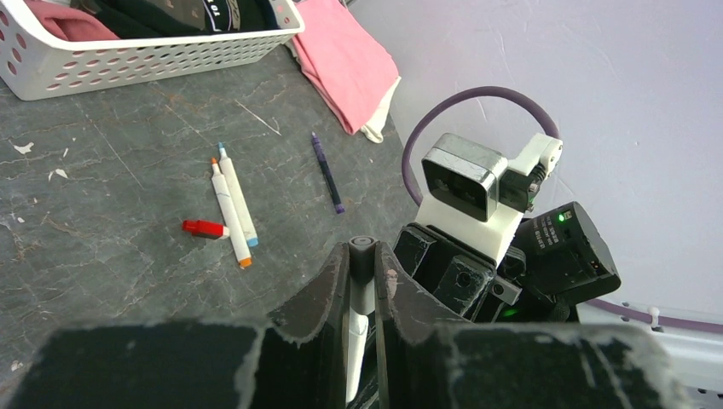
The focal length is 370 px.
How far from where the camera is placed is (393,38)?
776 millimetres

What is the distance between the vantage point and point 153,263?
29.0 cm

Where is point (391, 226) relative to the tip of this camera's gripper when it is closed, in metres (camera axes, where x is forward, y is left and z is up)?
(0.458, -0.042, -0.015)

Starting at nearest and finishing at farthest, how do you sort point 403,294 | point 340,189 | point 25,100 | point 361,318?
1. point 403,294
2. point 361,318
3. point 25,100
4. point 340,189

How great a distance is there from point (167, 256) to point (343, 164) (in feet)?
1.00

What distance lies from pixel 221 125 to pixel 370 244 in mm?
313

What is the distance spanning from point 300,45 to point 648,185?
23.14 inches

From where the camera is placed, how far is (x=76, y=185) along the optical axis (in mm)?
266

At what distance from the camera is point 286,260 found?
40.2 cm

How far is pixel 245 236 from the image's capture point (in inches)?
14.16

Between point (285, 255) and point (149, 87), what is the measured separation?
0.21 meters

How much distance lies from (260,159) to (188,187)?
10.1cm

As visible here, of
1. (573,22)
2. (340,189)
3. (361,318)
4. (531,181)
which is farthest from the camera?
(573,22)

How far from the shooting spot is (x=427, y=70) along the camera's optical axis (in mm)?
748

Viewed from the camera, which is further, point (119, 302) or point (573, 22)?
point (573, 22)

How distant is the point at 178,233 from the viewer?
31.5 cm

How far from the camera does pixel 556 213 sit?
10.12 inches

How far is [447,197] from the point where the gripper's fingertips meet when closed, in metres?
0.09

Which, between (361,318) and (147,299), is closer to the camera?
(361,318)

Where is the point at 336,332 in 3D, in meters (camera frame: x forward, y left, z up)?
(0.081, 0.007, -0.028)

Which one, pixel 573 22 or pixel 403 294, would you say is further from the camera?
pixel 573 22

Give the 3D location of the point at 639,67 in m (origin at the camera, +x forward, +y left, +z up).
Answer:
(0.576, -0.430, 0.218)

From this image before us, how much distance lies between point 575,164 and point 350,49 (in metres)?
0.44

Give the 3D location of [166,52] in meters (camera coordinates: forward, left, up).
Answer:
(0.294, 0.161, 0.123)

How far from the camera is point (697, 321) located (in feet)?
1.00

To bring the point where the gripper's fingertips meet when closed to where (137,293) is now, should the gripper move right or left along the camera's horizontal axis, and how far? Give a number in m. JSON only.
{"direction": "left", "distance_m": 0.170}

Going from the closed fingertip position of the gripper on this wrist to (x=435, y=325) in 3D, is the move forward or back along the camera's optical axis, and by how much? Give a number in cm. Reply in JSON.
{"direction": "back", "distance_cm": 7.8}
